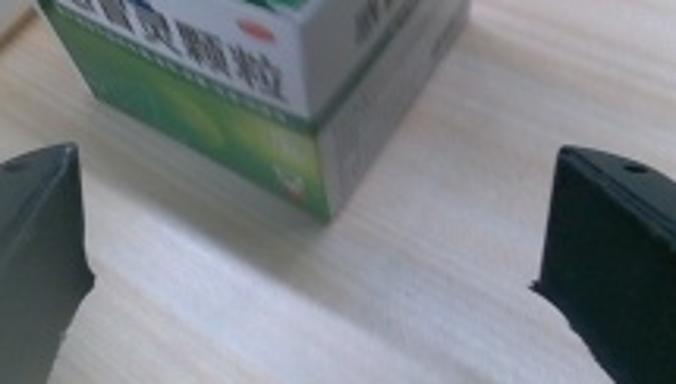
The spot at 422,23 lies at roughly 6.2 inches from the camera.
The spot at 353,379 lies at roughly 5.9 inches from the camera.
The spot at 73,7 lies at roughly 5.8 inches from the camera.
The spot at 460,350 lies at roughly 6.0 inches from the camera.
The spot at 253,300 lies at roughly 6.3 inches from the camera.
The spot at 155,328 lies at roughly 6.2 inches from the camera.
